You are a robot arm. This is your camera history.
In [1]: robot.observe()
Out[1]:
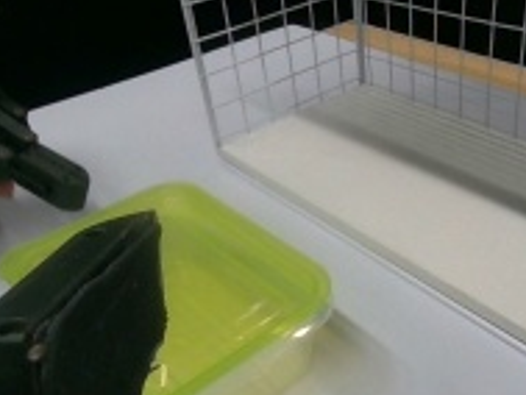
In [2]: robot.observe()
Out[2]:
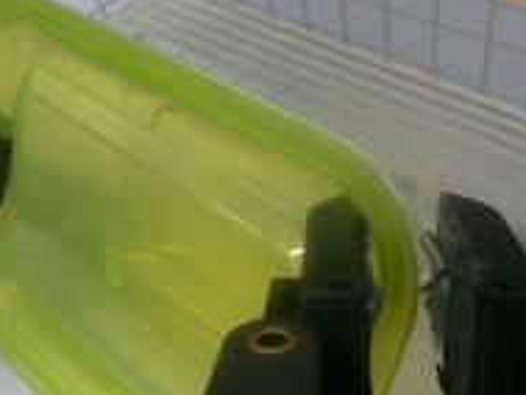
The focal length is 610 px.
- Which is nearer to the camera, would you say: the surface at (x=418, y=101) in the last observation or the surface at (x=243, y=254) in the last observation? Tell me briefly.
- The nearer one is the surface at (x=243, y=254) in the last observation.
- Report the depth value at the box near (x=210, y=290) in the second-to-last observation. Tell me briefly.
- The box near (x=210, y=290) in the second-to-last observation sits about 34.2 centimeters away.
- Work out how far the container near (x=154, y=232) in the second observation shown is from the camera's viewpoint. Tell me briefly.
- 17.6 centimeters.
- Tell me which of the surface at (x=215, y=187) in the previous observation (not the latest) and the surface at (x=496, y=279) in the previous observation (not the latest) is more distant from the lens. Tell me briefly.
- Farther: the surface at (x=215, y=187) in the previous observation (not the latest)
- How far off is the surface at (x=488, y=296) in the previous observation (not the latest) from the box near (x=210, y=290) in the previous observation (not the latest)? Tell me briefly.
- About 15.0 centimeters.
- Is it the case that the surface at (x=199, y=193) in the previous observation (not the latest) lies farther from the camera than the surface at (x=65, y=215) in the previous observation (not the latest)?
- no
